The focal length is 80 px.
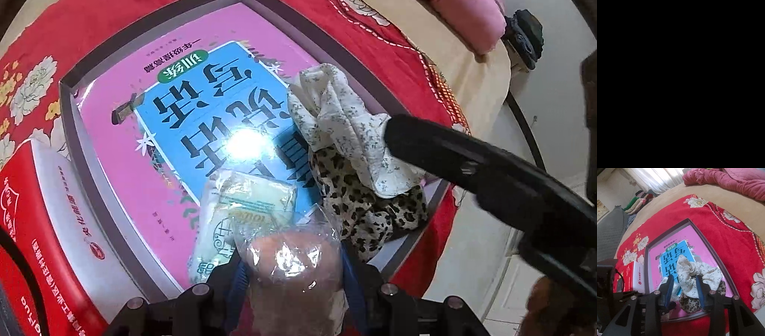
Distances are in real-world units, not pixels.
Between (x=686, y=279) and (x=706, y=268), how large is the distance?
0.170ft

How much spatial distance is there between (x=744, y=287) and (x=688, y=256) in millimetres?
173

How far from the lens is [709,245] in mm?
197

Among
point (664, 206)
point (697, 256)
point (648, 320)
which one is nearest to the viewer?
point (648, 320)

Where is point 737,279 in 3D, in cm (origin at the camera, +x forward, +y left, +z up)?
(12.9, -11.9, -5.7)

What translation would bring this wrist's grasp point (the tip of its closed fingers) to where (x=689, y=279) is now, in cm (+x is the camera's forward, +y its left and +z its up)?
(1.4, -0.6, -0.7)

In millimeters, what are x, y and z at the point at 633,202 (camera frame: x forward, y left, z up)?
(1357, 1112, 1160)

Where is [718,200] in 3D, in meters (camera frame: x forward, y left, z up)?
(0.330, -0.197, 0.285)

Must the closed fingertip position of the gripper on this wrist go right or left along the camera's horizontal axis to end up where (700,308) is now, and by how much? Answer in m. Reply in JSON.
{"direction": "right", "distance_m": 0.028}

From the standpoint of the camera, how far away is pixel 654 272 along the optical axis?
270mm

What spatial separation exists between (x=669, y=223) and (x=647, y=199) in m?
1.780

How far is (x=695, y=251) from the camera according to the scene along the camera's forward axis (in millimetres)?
230

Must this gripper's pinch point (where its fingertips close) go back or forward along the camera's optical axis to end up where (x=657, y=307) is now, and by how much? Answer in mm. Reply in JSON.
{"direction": "back", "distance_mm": 69}

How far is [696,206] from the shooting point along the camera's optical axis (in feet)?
1.136

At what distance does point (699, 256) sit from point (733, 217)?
0.182m

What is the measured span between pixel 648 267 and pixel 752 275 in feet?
1.071

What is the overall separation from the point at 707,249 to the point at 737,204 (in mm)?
286

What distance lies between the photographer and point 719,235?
21.1 centimetres

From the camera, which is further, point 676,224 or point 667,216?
point 667,216

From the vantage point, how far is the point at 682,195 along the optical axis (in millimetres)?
623

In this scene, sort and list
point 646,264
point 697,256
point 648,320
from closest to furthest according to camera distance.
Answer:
point 648,320
point 697,256
point 646,264

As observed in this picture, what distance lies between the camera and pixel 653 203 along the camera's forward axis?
42.09 inches

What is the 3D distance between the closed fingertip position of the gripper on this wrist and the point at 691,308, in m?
0.073

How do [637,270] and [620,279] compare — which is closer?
[637,270]

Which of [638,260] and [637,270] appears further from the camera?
[638,260]

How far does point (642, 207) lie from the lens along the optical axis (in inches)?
59.00

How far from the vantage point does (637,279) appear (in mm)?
211
